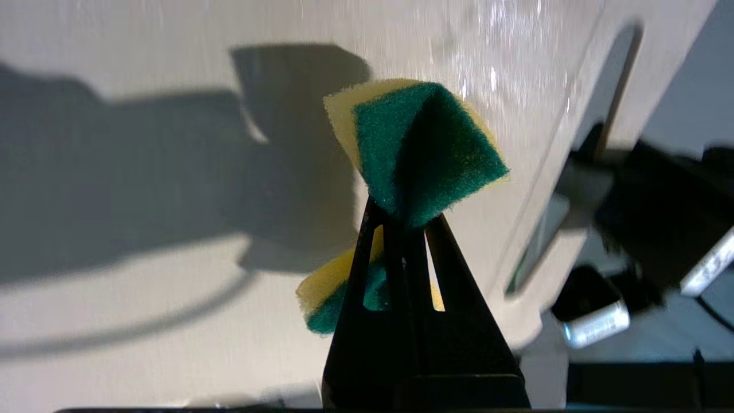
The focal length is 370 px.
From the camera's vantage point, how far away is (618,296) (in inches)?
9.38

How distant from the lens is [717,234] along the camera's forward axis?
0.534 ft

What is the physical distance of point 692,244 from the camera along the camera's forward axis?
0.170 meters

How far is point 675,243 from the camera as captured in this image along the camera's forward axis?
176 millimetres

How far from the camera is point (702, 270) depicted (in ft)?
0.558

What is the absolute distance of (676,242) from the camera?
176mm

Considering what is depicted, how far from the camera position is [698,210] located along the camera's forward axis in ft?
0.554
